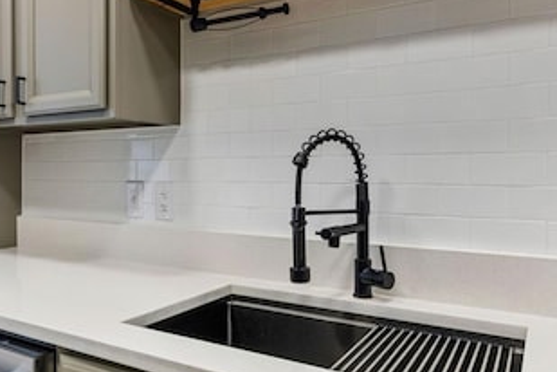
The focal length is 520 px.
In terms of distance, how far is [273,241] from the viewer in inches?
62.0

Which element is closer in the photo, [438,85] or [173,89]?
[438,85]

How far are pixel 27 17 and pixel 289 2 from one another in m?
0.86

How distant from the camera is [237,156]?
1665mm

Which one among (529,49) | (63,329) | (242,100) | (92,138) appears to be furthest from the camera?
(92,138)

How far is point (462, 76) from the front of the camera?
4.48 feet

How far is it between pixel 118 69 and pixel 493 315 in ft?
3.92

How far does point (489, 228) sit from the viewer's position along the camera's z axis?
1.34 metres

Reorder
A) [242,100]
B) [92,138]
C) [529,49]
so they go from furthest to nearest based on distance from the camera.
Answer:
1. [92,138]
2. [242,100]
3. [529,49]

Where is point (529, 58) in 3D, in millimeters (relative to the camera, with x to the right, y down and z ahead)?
(590, -305, 1292)

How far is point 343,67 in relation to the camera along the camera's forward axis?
1.51m

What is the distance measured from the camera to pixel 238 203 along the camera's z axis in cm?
166

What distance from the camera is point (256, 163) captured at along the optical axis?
5.35 ft

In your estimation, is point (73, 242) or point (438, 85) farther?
point (73, 242)

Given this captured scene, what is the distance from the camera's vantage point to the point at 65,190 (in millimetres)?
2037

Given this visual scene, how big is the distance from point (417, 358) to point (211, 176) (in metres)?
0.88

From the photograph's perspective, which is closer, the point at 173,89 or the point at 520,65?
the point at 520,65

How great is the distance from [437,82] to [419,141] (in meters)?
0.16

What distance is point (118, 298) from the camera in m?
1.33

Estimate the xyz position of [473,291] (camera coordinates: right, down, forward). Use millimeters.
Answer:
(471, 257, 1338)

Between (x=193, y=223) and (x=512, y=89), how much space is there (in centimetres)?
102

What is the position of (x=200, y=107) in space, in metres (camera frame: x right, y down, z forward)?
(-0.27, -0.27, 1.73)

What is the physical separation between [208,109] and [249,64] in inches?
8.2
